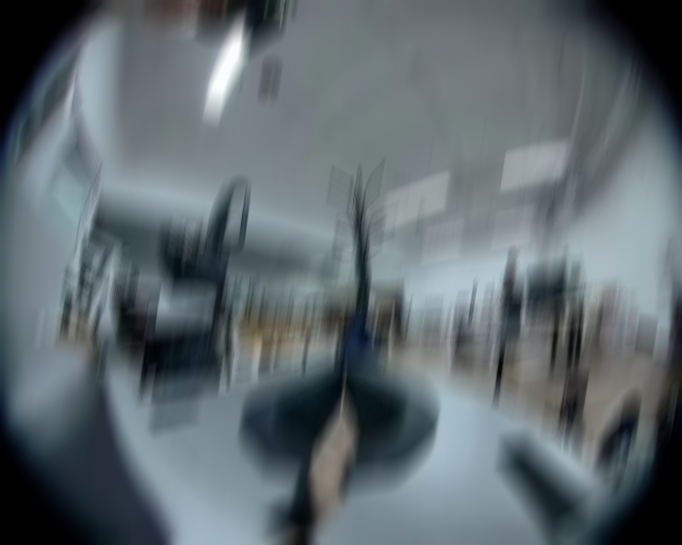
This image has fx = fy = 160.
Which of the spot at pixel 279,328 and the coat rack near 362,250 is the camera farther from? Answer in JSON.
{"value": "spot at pixel 279,328"}
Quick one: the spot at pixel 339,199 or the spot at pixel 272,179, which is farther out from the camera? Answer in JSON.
{"value": "spot at pixel 339,199"}
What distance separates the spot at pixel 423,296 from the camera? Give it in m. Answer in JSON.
{"value_m": 5.73}
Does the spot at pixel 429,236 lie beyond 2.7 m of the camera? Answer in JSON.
{"value": true}
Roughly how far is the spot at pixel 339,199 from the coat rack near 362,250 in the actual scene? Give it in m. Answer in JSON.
{"value_m": 3.39}
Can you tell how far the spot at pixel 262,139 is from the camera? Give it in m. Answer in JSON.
{"value_m": 2.05}
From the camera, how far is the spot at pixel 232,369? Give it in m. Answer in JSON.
{"value_m": 1.82}
